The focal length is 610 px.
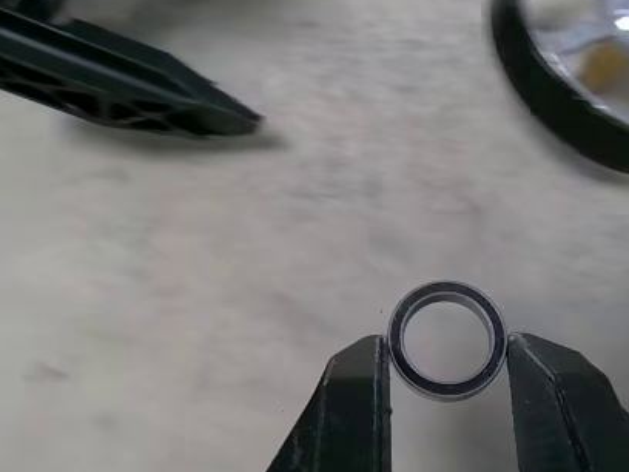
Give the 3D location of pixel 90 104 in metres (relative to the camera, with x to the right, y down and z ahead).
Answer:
(-0.060, -0.035, 0.175)

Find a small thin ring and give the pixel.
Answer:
[446, 341]

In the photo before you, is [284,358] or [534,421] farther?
[284,358]

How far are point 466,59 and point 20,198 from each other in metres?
0.142

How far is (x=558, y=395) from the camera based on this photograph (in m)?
0.071

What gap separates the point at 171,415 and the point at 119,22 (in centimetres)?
13.7

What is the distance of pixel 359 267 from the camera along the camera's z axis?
0.533 ft

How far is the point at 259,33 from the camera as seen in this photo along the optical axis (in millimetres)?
211

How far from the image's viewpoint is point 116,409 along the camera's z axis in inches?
5.74

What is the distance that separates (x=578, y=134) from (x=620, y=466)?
11.7 cm

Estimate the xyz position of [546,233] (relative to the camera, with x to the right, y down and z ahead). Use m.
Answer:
(0.064, -0.001, 0.165)

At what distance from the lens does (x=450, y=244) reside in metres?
0.165

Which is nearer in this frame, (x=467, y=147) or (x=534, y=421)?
(x=534, y=421)

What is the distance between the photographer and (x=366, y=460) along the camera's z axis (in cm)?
6.4

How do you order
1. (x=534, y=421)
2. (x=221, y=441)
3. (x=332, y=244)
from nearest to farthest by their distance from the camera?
(x=534, y=421) < (x=221, y=441) < (x=332, y=244)

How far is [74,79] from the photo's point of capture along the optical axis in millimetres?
166

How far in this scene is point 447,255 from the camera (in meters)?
0.163

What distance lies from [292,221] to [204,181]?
0.096 ft
